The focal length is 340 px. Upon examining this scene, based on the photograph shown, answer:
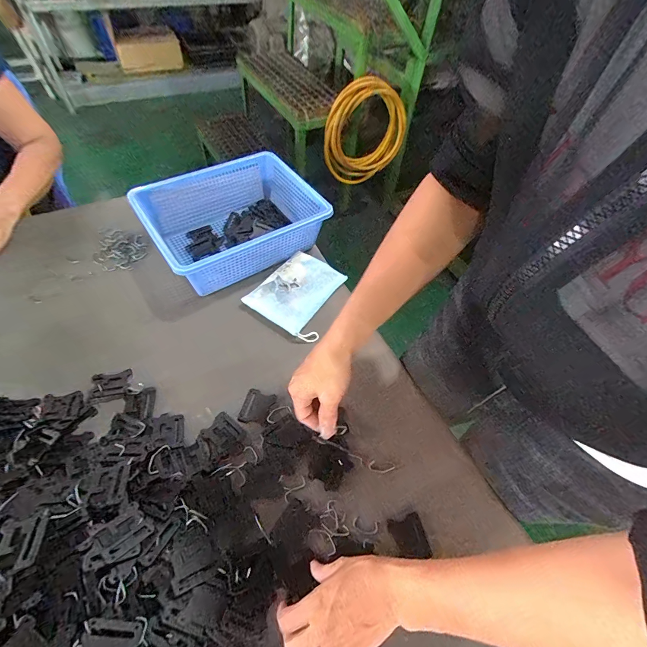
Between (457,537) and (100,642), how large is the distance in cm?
39.1

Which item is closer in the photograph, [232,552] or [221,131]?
[232,552]

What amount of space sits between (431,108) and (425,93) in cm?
9.2

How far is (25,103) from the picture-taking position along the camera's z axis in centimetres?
78.5

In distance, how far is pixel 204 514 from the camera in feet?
1.325

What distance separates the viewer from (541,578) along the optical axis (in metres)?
0.226

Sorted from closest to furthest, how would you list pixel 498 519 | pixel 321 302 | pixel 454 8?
1. pixel 498 519
2. pixel 321 302
3. pixel 454 8

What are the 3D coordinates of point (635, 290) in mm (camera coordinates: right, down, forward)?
(171, -18, 184)

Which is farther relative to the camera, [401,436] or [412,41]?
[412,41]

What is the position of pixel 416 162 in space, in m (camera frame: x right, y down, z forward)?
(0.463, -0.807, 1.681)

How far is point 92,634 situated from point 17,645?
0.056 meters

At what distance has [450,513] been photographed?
43.2cm

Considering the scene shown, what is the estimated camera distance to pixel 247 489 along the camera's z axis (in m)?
0.429

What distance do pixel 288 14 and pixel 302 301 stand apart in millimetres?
2019

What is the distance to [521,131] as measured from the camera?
243 mm

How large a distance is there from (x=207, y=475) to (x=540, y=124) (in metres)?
0.489

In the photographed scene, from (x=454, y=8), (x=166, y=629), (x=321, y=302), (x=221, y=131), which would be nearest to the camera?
(x=166, y=629)

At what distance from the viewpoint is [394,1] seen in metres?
1.158

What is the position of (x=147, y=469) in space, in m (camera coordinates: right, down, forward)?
(-0.219, 0.181, 0.417)

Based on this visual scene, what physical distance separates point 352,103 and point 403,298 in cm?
132.5

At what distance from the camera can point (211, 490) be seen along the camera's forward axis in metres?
0.421

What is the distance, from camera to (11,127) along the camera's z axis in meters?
0.866

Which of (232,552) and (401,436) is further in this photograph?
(401,436)
